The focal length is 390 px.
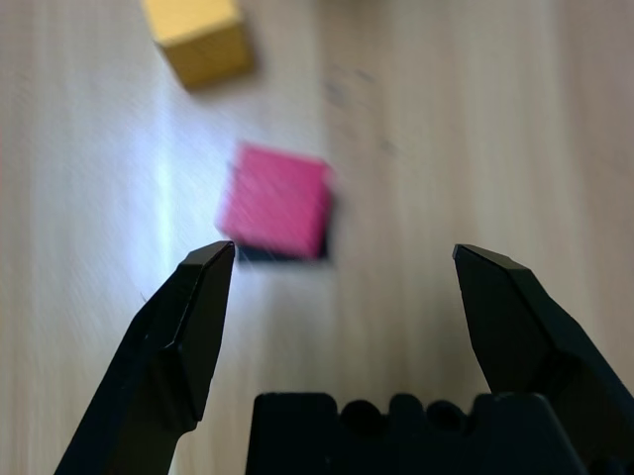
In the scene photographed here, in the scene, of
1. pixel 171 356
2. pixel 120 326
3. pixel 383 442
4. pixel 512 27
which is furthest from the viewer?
pixel 512 27

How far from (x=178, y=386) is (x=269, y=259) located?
116 mm

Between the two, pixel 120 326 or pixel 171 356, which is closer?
pixel 171 356

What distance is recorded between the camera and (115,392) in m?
0.07

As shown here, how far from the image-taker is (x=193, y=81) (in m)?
0.20

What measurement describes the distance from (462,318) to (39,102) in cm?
24.8

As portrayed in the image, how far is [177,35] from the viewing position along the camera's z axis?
0.566 ft

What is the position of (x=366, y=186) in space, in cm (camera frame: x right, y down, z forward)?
(2.8, -2.6, 20.4)

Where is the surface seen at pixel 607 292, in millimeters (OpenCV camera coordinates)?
(153, 29, 201)

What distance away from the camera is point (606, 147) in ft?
0.69

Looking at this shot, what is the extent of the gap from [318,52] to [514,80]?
0.357 feet

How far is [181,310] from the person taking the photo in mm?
88

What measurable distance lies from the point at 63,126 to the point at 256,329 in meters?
0.15

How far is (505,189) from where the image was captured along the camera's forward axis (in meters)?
0.21

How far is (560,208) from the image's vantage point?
0.21 meters

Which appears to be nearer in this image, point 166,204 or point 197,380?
point 197,380

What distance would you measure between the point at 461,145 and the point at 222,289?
155 mm

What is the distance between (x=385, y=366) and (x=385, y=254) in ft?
0.18

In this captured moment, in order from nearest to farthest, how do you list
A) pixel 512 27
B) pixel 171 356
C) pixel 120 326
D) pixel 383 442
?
1. pixel 383 442
2. pixel 171 356
3. pixel 120 326
4. pixel 512 27

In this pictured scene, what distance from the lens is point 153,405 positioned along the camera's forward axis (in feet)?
0.25

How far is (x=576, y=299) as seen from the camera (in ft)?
0.66

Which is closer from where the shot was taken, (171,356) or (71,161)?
(171,356)

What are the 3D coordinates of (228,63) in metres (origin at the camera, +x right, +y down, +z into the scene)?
(-0.043, -0.090, 0.202)
